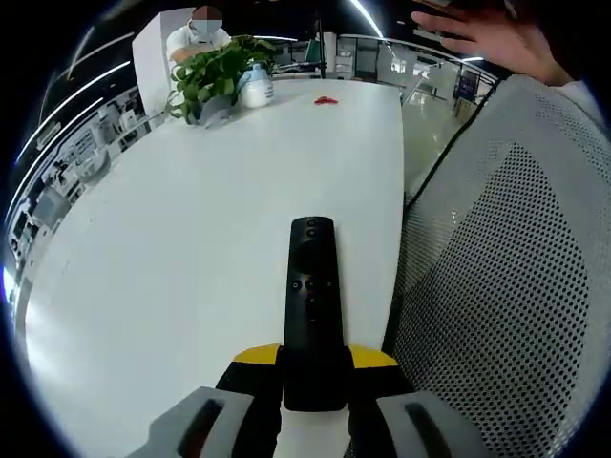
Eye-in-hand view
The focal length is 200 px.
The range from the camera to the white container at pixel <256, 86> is 46.5 centimeters.
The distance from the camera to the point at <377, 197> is 22.5 centimeters.
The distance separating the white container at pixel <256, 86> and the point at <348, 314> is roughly 64.0 centimeters.
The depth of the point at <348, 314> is 14.9 centimeters.
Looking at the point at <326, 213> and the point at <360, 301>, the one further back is the point at <326, 213>.
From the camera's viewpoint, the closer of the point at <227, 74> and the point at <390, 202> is the point at <390, 202>.
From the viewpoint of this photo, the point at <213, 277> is 17.5 centimeters away.
